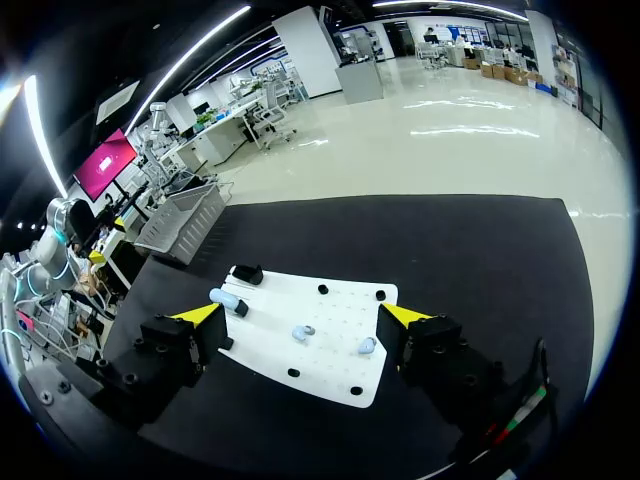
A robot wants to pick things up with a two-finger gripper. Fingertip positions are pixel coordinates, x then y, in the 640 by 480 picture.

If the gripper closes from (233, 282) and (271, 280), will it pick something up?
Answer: Yes

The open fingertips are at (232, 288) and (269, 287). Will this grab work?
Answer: No

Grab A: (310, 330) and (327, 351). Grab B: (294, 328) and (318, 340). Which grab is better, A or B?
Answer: B

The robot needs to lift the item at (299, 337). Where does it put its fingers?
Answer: [[299, 355], [316, 315]]

